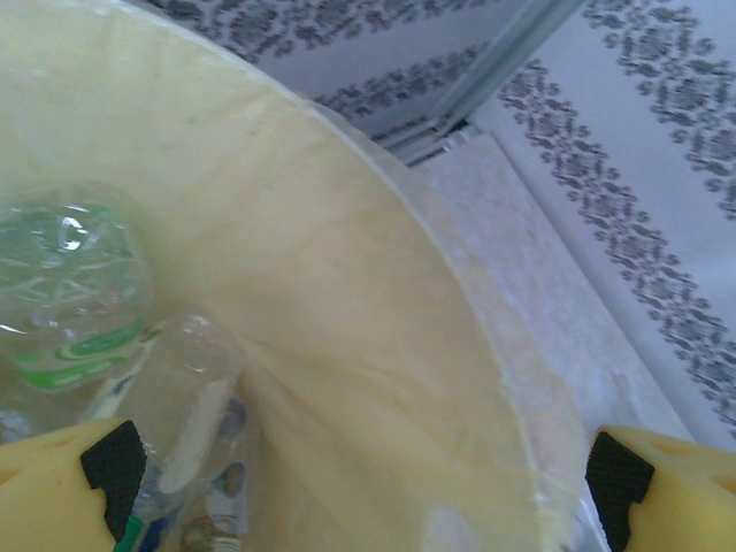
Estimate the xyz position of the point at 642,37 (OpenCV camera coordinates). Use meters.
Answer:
(0.275, -0.237, 0.437)

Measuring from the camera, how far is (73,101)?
135mm

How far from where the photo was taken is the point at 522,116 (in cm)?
56.7

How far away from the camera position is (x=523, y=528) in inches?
4.63

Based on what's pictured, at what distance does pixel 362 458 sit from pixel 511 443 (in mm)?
82

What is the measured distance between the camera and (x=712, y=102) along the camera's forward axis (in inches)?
16.60

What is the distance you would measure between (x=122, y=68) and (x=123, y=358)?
0.15 m

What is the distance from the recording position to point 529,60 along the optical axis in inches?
20.71

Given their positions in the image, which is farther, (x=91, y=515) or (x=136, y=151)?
(x=136, y=151)

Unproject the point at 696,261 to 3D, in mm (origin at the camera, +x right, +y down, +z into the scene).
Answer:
(373, -20, 497)

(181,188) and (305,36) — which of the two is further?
(305,36)

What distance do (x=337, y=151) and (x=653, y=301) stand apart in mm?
565

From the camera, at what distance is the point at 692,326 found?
532mm

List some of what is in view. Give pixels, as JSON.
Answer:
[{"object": "green-label bottle", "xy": [69, 299]}, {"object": "clear bottle", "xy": [184, 397]}]

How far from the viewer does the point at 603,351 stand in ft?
1.85

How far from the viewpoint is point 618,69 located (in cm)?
46.5

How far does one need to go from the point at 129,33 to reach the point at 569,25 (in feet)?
1.65

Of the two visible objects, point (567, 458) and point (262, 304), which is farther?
point (262, 304)
